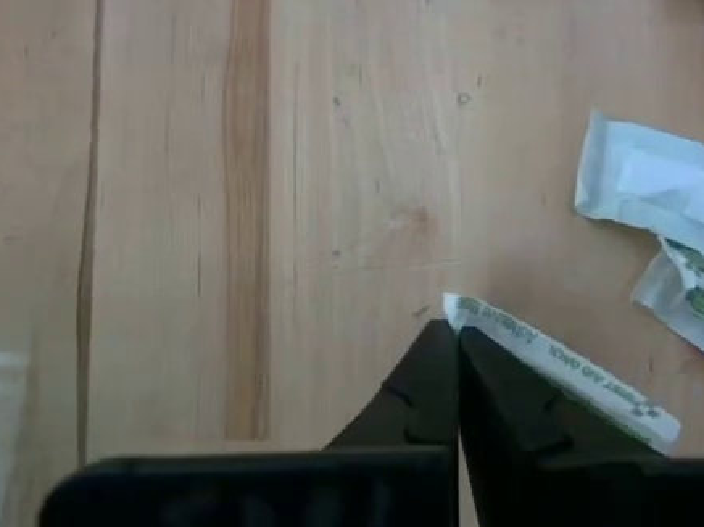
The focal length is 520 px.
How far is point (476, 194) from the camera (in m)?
0.11
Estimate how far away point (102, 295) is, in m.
0.12
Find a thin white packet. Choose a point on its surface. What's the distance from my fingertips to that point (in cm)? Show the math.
Where the fingertips would meet: pixel (462, 347), depth ≈ 11.0 cm
Thin white packet: pixel (554, 361), depth ≈ 10.5 cm
Forward = object depth - fingertip depth = 10.5 - 11.0 = -0.5 cm
Right of the fingertips ≈ 1.8 cm
Down from the fingertips ≈ 0.2 cm
Total distance = √(forward² + right² + down²) = √((-0.5)² + 1.8² + 0.2²) = 1.9 cm
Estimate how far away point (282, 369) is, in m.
0.12
